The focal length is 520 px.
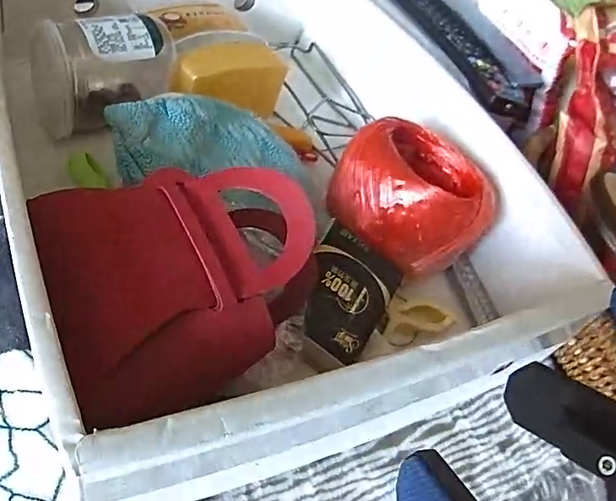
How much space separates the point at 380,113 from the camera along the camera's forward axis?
0.44 metres

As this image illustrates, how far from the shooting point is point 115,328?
0.18 m

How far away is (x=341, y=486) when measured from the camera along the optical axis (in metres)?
0.26

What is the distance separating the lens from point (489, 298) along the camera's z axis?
369 mm

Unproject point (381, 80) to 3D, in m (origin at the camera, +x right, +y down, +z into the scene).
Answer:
(0.068, -0.144, 0.429)

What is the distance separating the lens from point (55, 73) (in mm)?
297

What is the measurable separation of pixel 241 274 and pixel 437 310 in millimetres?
175

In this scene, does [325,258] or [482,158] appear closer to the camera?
[325,258]

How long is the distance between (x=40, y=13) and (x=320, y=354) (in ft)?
1.15

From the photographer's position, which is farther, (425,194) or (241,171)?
(425,194)

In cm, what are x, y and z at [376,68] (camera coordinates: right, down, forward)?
(6.5, -15.5, 43.0)

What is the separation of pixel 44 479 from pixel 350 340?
16.4cm

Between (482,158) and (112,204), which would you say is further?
(482,158)

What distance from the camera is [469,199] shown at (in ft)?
0.98

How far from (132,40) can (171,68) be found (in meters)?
0.03

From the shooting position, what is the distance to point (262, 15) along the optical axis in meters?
0.47

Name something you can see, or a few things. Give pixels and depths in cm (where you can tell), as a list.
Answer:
- red bag [150, 300]: 18.9 cm
- red twine ball [412, 198]: 28.2 cm
- clear jar [91, 72]
- white box [268, 435]: 15.8 cm
- teal cloth [192, 131]: 28.0 cm
- black packet [353, 291]: 27.1 cm

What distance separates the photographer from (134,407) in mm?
173
